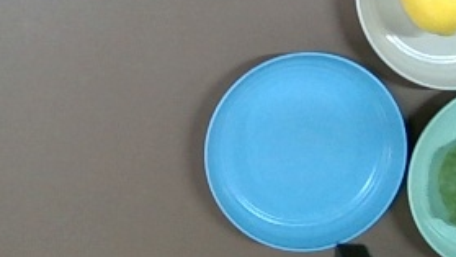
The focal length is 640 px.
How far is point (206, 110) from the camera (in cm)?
63.1
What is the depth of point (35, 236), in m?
0.638
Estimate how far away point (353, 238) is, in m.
0.647
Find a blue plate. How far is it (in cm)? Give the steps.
Position in the image: (304, 141)
Endpoints: (205, 151), (406, 151)
Size in the image = 406 - 205 = 201 px
True size ~ 19.9 cm
Depth = focal length * true size / size in the image = 640 * 19.9 / 201 = 63.4 cm
